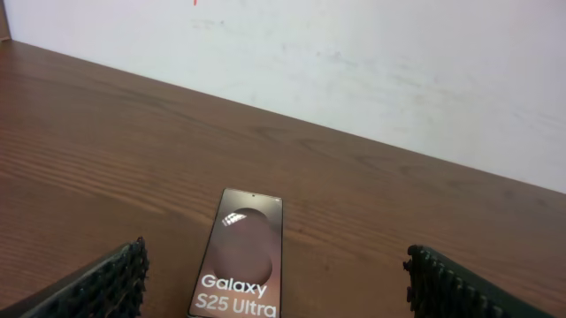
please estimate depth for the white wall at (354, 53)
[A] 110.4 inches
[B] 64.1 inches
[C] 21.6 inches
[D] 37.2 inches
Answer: [C] 21.6 inches
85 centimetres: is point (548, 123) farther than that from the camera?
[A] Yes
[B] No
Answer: [B] No
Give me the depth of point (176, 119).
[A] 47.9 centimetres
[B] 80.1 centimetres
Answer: [A] 47.9 centimetres
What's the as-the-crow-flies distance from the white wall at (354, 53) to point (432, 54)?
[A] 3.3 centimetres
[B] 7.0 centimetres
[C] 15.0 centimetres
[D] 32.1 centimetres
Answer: [C] 15.0 centimetres
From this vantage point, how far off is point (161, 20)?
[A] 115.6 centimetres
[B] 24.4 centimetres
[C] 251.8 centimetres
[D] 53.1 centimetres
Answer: [D] 53.1 centimetres
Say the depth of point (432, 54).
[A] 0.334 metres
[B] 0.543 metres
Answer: [B] 0.543 metres
